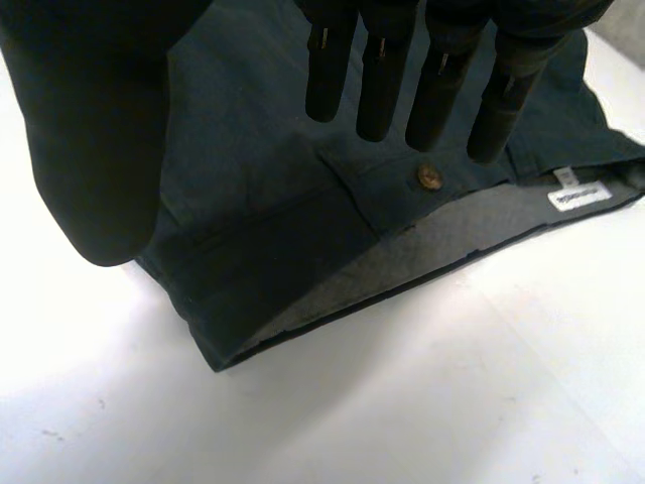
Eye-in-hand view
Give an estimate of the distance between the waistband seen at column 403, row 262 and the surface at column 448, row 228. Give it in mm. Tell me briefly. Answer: Straight line: 45 mm.
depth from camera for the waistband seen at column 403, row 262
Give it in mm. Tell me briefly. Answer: The depth is 220 mm.
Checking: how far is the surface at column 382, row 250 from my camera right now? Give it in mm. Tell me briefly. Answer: The camera is 218 mm from the surface at column 382, row 250.
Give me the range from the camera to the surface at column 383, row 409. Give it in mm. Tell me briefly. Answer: About 175 mm from the camera.
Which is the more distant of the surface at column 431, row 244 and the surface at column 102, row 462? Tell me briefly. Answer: The farther one is the surface at column 431, row 244.
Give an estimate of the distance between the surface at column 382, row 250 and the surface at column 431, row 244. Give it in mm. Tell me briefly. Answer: They're about 35 mm apart.
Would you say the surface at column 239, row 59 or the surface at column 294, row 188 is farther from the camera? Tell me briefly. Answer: the surface at column 239, row 59
